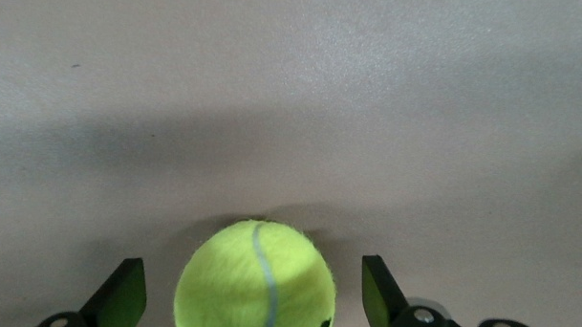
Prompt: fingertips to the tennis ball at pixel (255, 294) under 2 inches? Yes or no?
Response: Yes.

